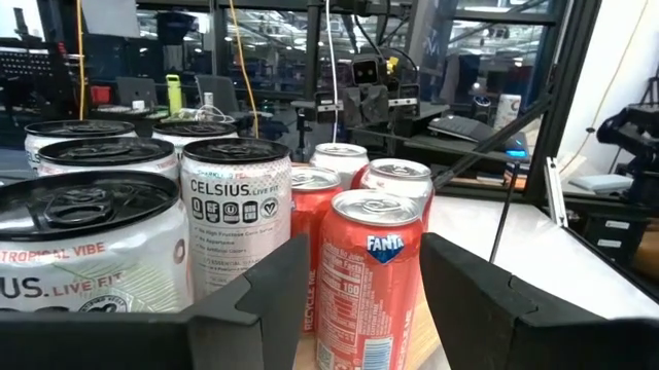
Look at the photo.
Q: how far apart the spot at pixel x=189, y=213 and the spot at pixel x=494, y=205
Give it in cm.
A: 68.3 cm
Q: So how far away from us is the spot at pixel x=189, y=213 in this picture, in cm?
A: 16.2 cm
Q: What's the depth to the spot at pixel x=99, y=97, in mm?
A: 2375 mm
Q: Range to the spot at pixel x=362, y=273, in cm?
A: 18.2 cm
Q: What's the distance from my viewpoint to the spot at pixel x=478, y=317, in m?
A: 0.070 m
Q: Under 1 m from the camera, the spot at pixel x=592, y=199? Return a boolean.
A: true
